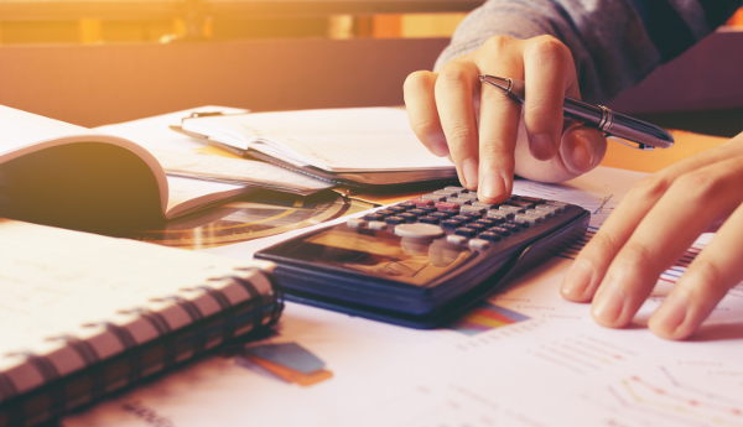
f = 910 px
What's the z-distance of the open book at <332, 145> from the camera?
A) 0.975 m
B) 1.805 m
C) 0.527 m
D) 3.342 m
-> C
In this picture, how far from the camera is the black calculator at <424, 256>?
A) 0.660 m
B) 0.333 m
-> B
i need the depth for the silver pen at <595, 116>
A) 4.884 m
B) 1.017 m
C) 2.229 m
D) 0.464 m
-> D
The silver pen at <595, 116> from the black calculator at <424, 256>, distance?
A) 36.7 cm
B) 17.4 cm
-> B
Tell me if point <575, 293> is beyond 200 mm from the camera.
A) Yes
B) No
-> A
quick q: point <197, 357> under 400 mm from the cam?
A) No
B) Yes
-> B
